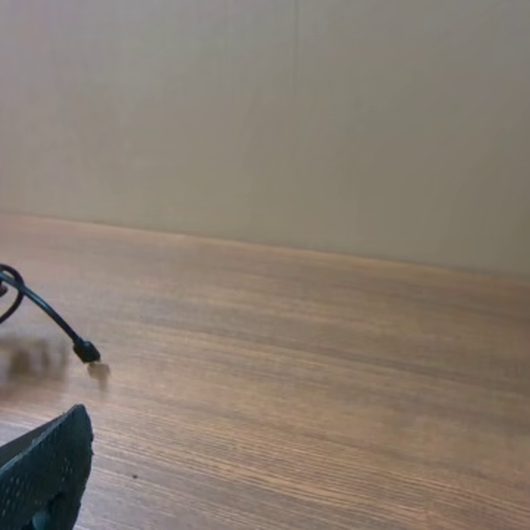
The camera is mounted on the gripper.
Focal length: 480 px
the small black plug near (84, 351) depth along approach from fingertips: 272 millimetres
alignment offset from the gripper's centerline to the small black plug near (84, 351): left 210 millimetres; down 170 millimetres
